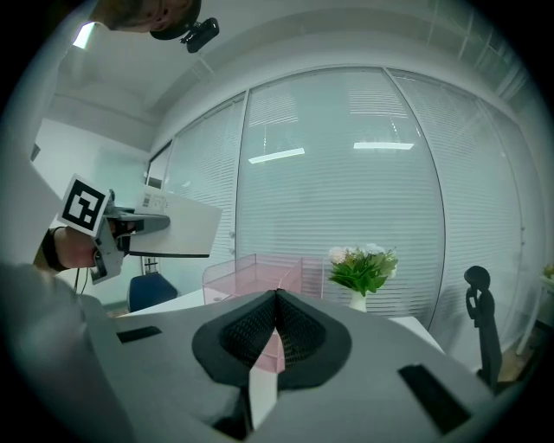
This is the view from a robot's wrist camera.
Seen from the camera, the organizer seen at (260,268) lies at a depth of 21in.
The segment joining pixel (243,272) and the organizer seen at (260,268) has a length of 4in.
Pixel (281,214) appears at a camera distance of 25in.
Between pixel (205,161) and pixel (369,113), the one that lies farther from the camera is pixel (205,161).
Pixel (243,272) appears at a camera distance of 18in.
